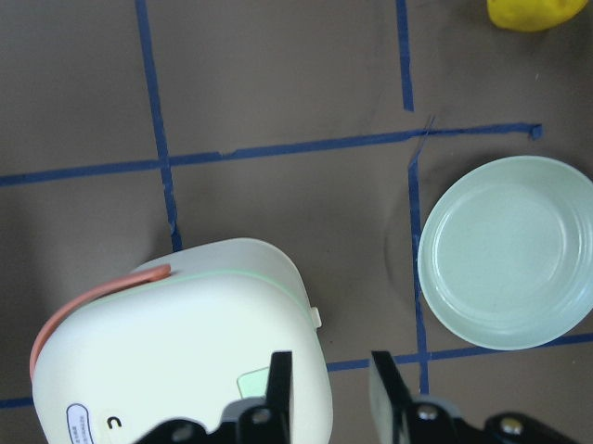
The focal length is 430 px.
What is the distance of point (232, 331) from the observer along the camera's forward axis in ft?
0.872

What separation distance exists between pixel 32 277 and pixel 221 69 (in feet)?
0.939

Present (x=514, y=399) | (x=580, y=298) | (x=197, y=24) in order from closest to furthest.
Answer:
(x=197, y=24)
(x=580, y=298)
(x=514, y=399)

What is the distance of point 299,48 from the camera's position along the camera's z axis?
0.409m

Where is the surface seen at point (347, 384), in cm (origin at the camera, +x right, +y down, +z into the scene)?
(5.6, 17.7, 47.0)

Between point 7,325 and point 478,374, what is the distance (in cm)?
50.8

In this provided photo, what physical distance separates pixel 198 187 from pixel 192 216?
30 millimetres

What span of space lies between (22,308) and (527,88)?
559 millimetres

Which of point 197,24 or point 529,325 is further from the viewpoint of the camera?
point 529,325

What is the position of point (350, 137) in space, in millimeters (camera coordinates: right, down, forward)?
(53, -83, 425)

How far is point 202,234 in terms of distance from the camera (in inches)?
17.24

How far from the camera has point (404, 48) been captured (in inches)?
16.18

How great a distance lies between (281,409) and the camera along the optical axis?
118 millimetres

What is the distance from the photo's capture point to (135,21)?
0.401 metres

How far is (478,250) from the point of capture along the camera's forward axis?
43.8cm

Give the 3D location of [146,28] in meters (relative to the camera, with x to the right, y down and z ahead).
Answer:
(-0.140, -0.181, 0.402)

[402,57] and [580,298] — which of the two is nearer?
[402,57]

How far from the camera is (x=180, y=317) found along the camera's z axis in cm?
26.6

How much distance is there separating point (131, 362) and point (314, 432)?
126 mm

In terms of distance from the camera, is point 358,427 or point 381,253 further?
point 358,427

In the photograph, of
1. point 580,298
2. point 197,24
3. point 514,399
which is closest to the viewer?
point 197,24

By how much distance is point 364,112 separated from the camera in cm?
42.1
